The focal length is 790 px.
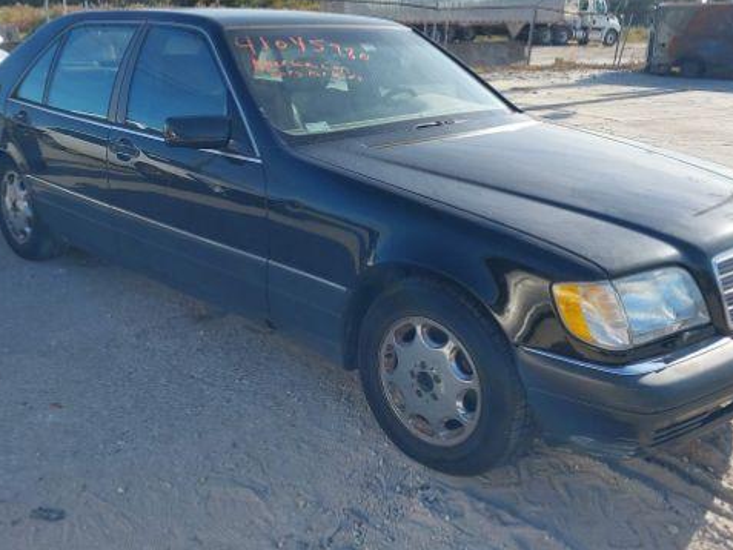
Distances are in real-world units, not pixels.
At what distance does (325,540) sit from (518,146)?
1.91 metres

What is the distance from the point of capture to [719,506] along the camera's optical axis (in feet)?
9.27

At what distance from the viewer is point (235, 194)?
3.43m

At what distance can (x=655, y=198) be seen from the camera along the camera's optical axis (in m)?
2.96

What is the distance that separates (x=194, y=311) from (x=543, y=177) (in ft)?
7.38

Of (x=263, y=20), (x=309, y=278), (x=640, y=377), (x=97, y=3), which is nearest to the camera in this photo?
(x=640, y=377)

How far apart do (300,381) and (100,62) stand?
212 centimetres

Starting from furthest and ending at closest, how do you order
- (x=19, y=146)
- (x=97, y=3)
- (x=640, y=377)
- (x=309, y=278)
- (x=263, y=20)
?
(x=97, y=3), (x=19, y=146), (x=263, y=20), (x=309, y=278), (x=640, y=377)

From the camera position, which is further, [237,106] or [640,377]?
[237,106]

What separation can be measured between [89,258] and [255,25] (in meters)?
2.38

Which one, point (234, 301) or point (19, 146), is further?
point (19, 146)

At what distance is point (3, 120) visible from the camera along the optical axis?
16.7ft

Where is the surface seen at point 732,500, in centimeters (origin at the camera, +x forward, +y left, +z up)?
(286, -131, -81)

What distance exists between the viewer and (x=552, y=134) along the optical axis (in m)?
3.88

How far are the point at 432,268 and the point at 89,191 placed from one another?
2435 millimetres

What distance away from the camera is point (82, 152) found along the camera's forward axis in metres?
4.32

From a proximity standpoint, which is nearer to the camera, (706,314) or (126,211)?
(706,314)

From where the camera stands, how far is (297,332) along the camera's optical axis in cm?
340

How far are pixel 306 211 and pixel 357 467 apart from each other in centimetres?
102

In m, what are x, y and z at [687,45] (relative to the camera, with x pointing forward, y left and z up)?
(20.08, -8.22, 5.88)

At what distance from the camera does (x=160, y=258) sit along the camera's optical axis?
3994 millimetres

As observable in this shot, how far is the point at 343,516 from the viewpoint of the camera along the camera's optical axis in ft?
9.07

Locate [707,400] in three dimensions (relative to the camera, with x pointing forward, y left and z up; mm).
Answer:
(2546, -1096, -402)
